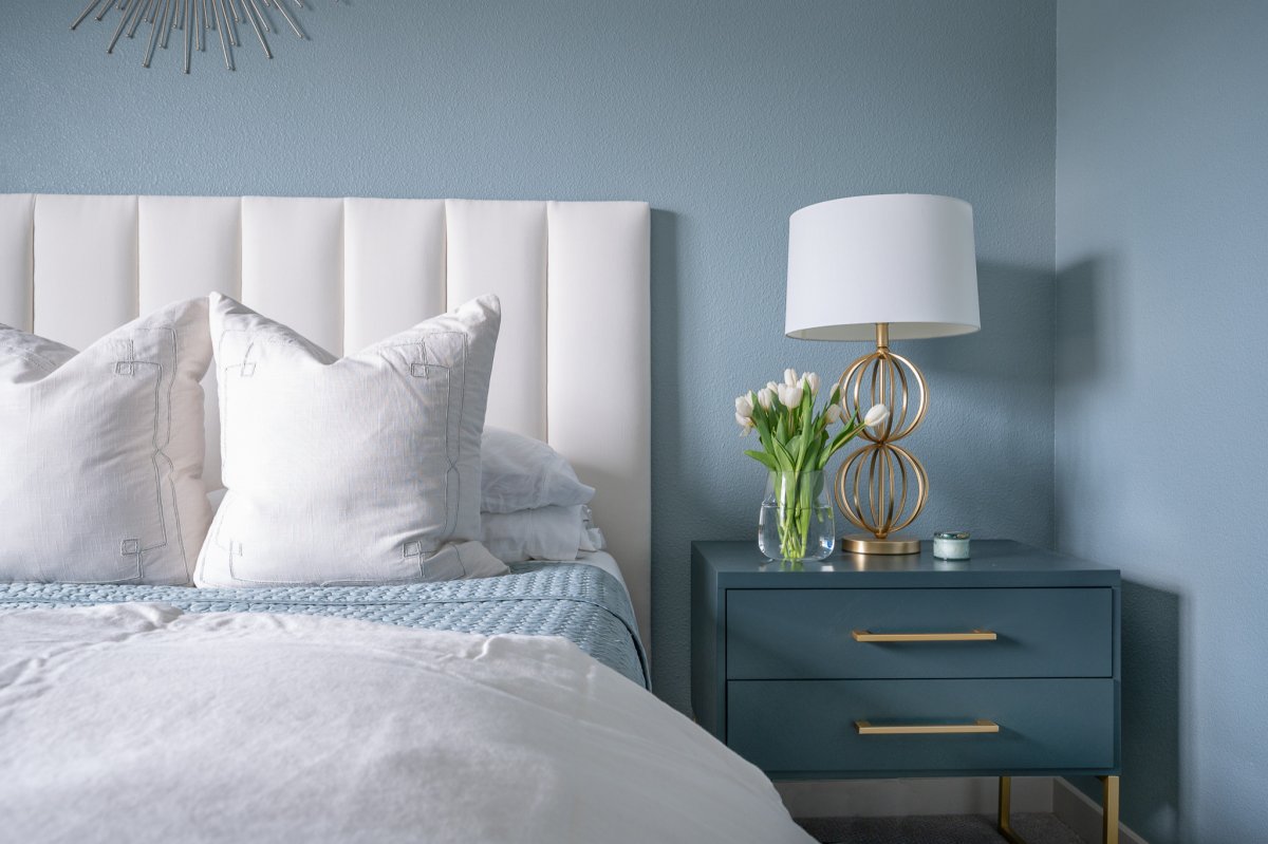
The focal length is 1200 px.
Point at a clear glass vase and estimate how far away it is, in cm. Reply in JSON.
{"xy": [797, 518], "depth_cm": 210.8}
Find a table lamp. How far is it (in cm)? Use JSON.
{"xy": [883, 305], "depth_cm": 208.0}
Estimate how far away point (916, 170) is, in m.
2.464
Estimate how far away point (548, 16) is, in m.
2.431
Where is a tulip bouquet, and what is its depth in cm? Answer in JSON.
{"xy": [799, 457], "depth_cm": 211.2}
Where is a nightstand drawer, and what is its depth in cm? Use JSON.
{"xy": [841, 615], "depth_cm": 198.8}
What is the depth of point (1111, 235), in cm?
225.7
